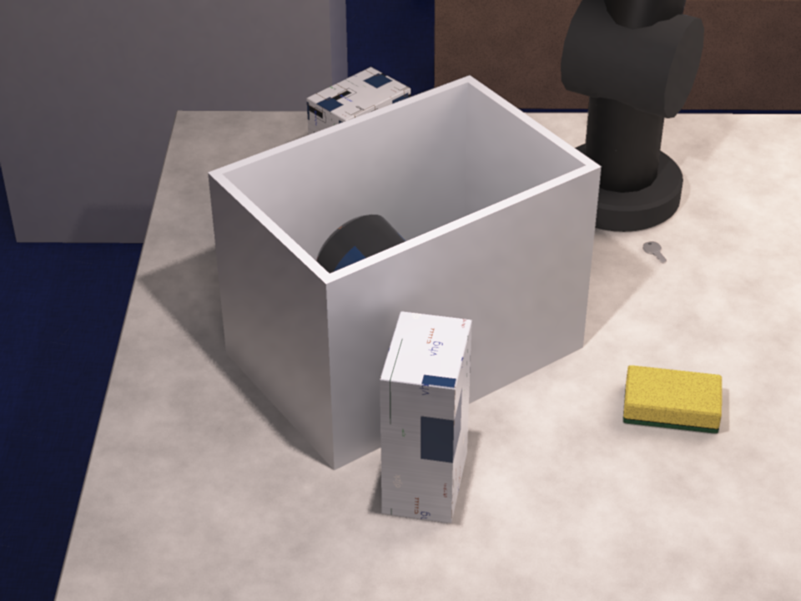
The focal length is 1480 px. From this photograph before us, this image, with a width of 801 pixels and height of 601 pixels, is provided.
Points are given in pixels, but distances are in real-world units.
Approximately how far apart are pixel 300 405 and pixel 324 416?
0.147ft

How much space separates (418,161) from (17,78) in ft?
4.685

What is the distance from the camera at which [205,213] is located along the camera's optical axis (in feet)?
5.527

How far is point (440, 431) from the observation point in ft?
4.100

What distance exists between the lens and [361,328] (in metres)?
1.287

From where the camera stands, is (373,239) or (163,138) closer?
(373,239)

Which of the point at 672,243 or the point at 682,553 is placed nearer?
the point at 682,553

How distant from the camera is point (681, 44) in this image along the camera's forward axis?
152.8 centimetres

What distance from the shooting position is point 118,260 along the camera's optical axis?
2901mm

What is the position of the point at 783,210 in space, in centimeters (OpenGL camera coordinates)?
(43.5, 10.2, -168.5)

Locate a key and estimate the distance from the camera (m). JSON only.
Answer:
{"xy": [654, 250], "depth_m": 1.622}

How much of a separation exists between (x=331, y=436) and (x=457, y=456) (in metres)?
0.121

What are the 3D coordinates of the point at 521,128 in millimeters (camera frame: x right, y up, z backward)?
(116, 166, -1433)

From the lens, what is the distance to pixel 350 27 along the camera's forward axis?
3619mm

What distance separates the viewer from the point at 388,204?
150.7cm

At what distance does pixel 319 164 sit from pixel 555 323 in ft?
0.908

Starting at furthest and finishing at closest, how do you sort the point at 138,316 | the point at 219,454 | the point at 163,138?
the point at 163,138, the point at 138,316, the point at 219,454

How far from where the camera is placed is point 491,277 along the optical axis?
1355 mm
